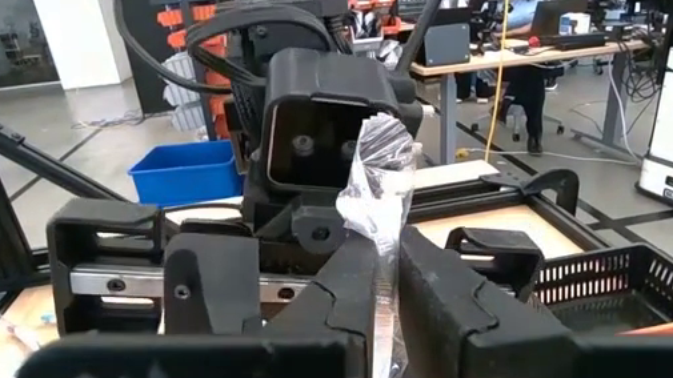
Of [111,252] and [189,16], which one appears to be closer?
[111,252]

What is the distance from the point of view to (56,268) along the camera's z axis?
0.487 ft

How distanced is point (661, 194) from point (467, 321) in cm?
271.9

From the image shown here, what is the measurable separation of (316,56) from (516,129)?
333.1 centimetres

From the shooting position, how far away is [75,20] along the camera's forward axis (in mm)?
4606

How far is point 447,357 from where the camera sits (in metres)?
0.067

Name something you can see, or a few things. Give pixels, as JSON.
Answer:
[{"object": "clear wrapper", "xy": [380, 196]}]

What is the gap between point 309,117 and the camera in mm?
152

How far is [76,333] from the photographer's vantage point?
16.1cm

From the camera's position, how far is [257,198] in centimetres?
17.5

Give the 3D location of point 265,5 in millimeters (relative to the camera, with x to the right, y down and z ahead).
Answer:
(-32, -84, 194)

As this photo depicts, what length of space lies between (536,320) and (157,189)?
2.211 meters

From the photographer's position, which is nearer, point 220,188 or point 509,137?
point 220,188

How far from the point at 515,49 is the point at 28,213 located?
10.012 ft

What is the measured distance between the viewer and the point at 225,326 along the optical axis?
133 mm

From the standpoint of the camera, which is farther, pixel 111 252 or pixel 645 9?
pixel 645 9

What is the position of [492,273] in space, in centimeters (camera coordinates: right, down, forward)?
(6.2, 3.3, 17.2)

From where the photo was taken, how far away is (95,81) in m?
4.886
